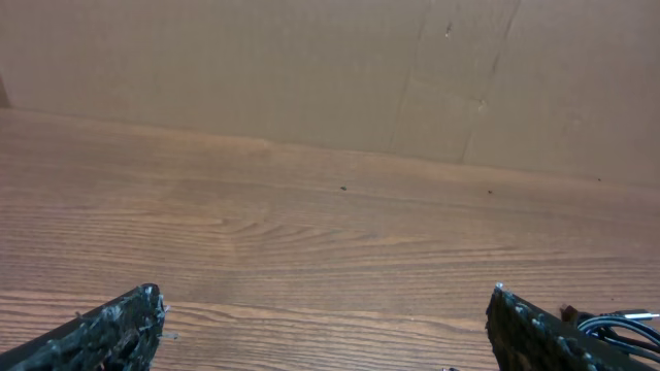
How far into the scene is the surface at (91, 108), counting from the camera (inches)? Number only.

22.7

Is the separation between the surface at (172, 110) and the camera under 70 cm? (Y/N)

Y.

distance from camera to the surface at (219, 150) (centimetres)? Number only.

54.7

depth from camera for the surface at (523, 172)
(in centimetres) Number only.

66.1

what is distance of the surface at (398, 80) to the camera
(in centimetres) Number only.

58.0

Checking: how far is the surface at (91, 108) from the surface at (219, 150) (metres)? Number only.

0.248

